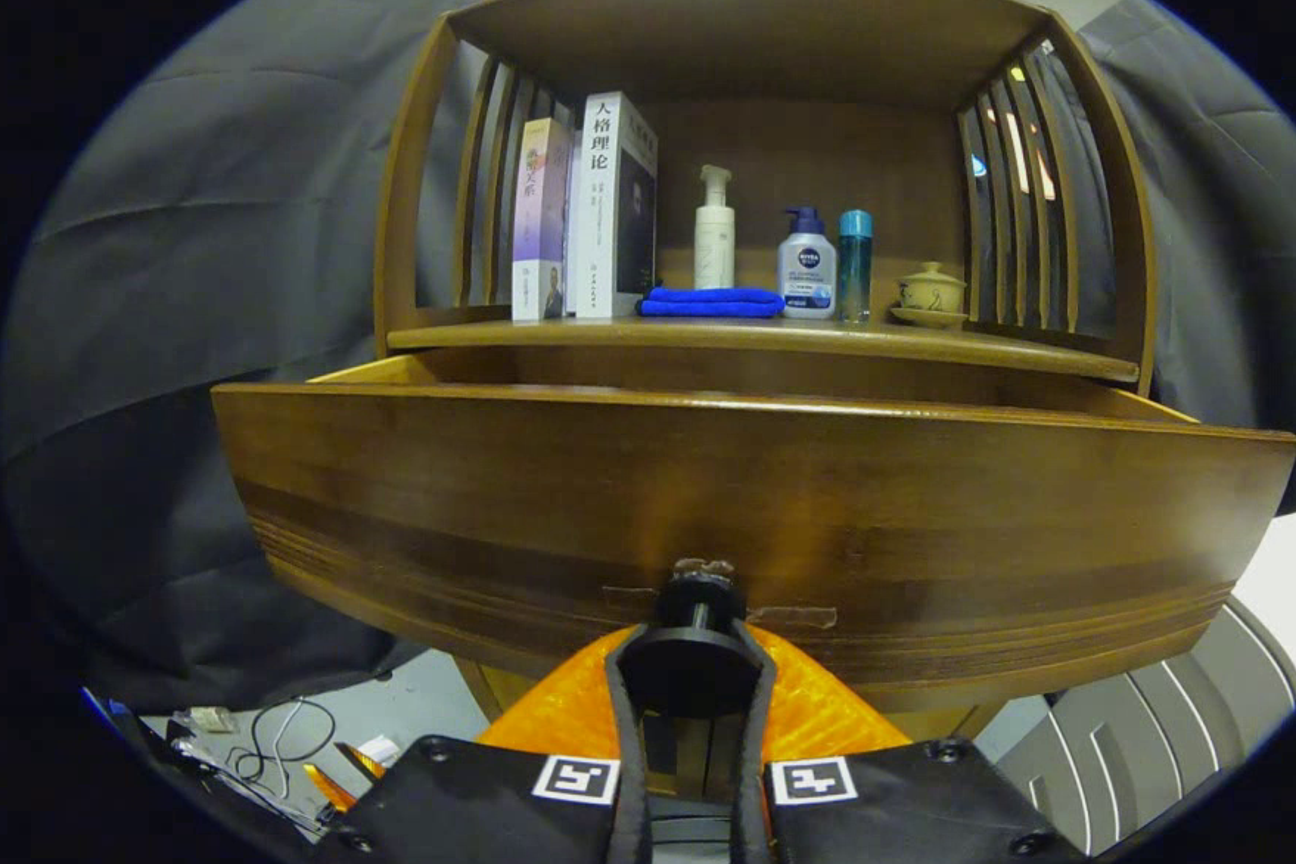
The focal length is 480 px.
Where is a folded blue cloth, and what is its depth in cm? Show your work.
Pixel: (712, 297)
Opposite edges: (642, 302), (783, 302)
Size in pixels = 783 - 642 = 141 px
Real size ≈ 13.5 cm
Distance from the camera = focal length * real size / size in pixels = 480 * 13.5 / 141 = 46.0 cm
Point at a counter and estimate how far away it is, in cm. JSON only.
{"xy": [1001, 351], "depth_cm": 24.4}
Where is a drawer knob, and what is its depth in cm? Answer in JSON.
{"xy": [699, 603], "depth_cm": 13.2}
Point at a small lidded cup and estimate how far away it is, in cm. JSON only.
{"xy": [932, 291], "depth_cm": 45.4}
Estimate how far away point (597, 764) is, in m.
0.065
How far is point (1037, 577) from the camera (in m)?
0.131
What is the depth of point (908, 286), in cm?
47.3
